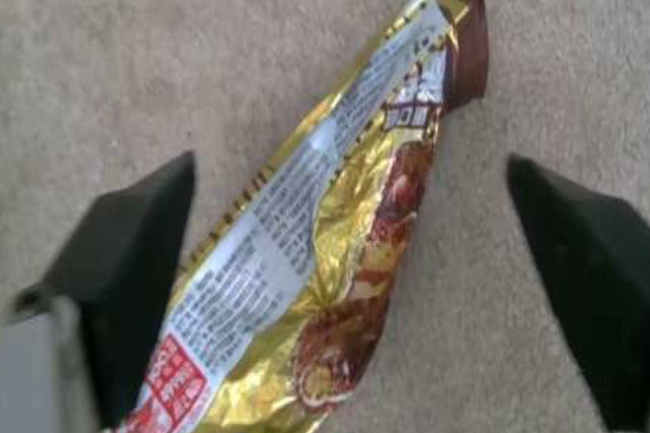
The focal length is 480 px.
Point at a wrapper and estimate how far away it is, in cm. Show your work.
Pixel: (309, 254)
Edge pixels: (239, 196), (396, 271)
Size in the image = sqrt((396 - 239)^2 + (271 - 196)^2) = 174 px
Physical size ≈ 6.5 cm
Depth = focal length * physical size / size in the image = 480 * 6.5 / 174 = 17.9 cm
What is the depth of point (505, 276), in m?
0.20
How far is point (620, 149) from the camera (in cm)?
21.2
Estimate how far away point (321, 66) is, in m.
0.22
